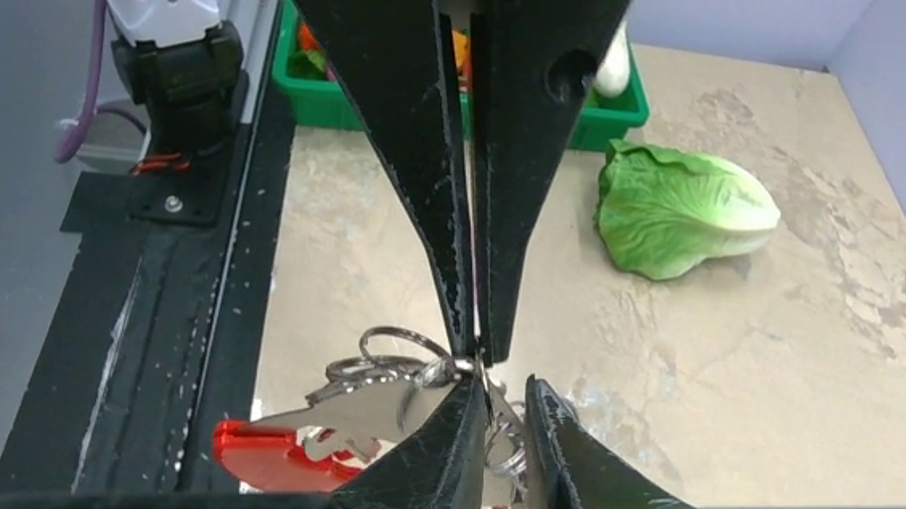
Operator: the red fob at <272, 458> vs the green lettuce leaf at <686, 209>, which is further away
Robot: green lettuce leaf
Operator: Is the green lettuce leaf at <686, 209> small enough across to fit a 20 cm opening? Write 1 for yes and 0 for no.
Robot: 1
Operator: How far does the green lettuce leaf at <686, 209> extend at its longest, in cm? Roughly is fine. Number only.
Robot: 17
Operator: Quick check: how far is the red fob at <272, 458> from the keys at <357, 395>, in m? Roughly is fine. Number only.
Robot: 0.04
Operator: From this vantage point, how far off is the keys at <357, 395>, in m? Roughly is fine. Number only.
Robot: 0.16
